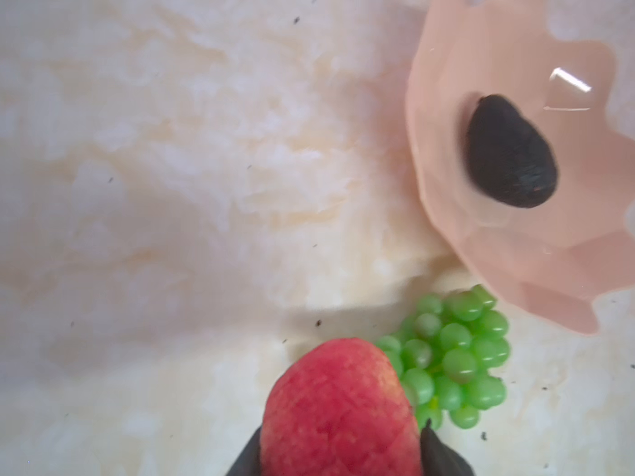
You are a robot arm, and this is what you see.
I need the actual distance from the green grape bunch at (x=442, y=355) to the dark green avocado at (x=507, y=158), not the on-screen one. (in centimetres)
14.9
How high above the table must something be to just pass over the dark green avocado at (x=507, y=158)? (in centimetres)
5.7
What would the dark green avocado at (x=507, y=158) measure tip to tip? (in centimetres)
8.4
